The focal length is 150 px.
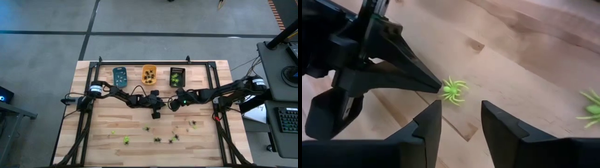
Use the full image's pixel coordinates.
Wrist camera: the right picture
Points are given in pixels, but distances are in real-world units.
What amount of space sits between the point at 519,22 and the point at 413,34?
0.415 feet

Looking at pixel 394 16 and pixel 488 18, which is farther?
pixel 394 16

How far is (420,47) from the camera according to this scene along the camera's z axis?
189 millimetres

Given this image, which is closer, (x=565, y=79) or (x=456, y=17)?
(x=565, y=79)

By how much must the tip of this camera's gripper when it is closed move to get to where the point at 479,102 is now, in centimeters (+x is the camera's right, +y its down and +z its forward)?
(1.8, 0.1, 3.8)

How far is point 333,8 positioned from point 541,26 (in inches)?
6.94

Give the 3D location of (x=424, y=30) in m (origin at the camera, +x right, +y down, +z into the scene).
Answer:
(-0.032, -0.066, 0.191)

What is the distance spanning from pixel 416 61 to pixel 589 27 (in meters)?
0.15

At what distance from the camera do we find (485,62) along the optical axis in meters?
0.15

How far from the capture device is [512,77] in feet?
0.45

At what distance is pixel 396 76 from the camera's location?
0.14 m

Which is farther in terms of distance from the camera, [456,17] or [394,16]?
[394,16]

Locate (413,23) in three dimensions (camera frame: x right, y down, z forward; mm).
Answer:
(-48, -78, 200)

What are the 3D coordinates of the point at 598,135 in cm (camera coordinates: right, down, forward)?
(10.6, 3.7, 10.8)

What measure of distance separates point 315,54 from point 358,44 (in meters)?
0.03

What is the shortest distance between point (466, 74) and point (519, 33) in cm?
6.4

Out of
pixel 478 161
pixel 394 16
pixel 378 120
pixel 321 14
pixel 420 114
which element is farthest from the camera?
pixel 394 16

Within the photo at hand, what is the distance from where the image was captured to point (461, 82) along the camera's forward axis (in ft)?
0.52

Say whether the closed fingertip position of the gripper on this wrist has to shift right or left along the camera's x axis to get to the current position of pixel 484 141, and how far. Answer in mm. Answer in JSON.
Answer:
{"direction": "right", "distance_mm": 21}

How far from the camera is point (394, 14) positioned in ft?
0.72

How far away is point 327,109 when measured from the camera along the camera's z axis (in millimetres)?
144

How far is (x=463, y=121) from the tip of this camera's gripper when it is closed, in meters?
0.05

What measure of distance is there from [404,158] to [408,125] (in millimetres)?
34

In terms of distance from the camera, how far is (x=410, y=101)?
7.15 inches

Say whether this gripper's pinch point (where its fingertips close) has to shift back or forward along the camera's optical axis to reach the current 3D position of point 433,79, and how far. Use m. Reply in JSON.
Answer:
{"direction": "forward", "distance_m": 0.040}

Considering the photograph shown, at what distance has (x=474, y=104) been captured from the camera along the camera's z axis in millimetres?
149

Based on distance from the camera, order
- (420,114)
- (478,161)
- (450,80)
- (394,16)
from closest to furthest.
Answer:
(420,114) < (478,161) < (450,80) < (394,16)
